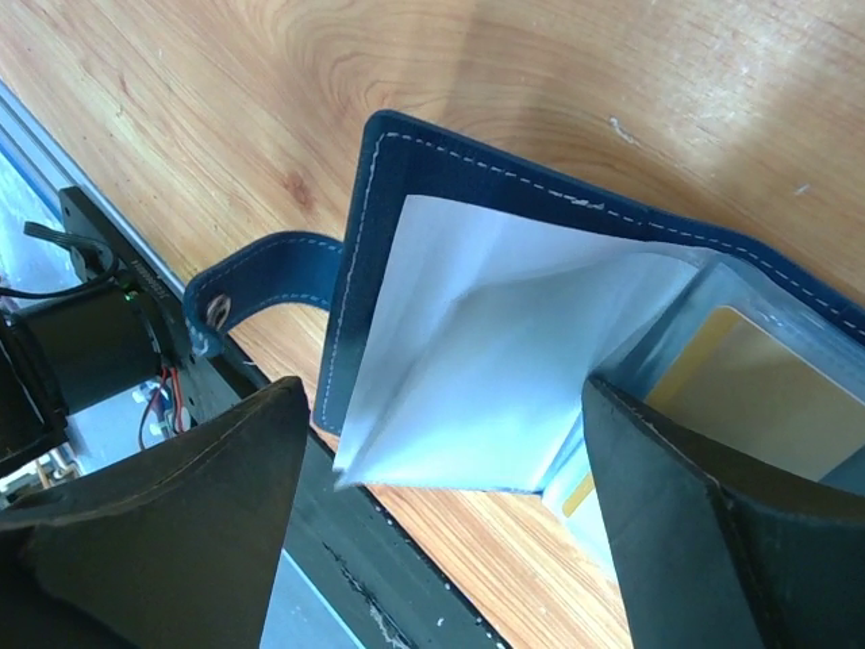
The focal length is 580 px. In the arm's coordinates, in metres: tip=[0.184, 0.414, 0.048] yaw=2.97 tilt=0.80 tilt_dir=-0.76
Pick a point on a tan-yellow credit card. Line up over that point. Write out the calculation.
Tan-yellow credit card: pixel (737, 391)
Going straight down, the gripper lands at: (427, 391)
Gap right in the picture: about 0.066 m
Gap up in the picture: about 0.017 m
Picture right, in the arm's axes = (cos(yaw), sin(yaw)) = (cos(2.97), sin(2.97)) = (-0.985, 0.171)
Picture up, in the arm's axes = (-sin(yaw), cos(yaw)) = (-0.171, -0.985)
Move = gap right * picture right + gap up * picture up = 0.066 * (-0.985, 0.171) + 0.017 * (-0.171, -0.985) = (-0.068, -0.005) m
Goal = tip + move = (0.184, 0.414) + (-0.068, -0.005) = (0.116, 0.409) m
Distance to move = sqrt((-0.068)^2 + (-0.005)^2) = 0.068 m
Lined up to begin with (within 0.02 m)? 0.068 >= 0.02, so no
